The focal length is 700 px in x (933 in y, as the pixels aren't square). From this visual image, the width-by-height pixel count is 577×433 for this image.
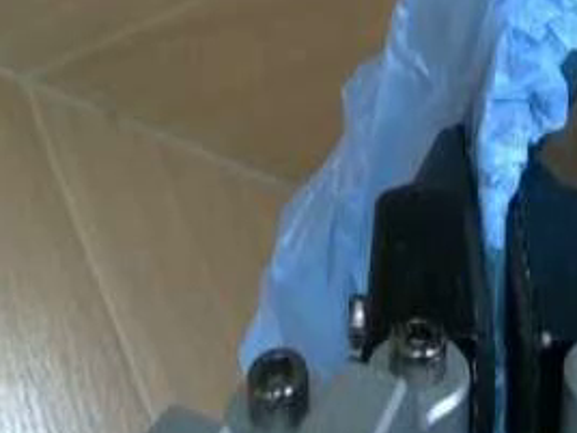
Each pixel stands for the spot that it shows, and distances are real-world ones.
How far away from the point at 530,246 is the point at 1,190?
0.981 feet

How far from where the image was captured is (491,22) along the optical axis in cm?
9.4

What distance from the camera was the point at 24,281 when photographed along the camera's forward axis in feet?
1.096

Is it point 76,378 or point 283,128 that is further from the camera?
point 283,128

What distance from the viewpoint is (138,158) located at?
0.358 meters

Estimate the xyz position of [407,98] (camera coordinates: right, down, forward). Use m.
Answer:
(0.022, -0.017, 0.128)

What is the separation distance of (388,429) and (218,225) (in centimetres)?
28.4

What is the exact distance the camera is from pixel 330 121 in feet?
1.241

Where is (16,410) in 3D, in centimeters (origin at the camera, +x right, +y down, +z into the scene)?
(-11.1, 6.0, 31.9)

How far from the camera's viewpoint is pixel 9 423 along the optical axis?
317 mm

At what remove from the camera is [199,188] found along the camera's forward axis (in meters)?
0.357

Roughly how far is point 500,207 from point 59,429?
263 mm

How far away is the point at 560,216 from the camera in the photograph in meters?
0.097

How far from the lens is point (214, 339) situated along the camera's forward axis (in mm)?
338

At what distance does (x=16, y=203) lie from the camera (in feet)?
1.126

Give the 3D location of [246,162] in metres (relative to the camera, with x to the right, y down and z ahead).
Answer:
(-0.020, -0.021, 0.365)

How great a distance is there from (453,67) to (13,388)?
10.20 inches

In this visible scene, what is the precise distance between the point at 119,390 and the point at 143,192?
71 mm

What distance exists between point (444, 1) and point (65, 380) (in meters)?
0.252
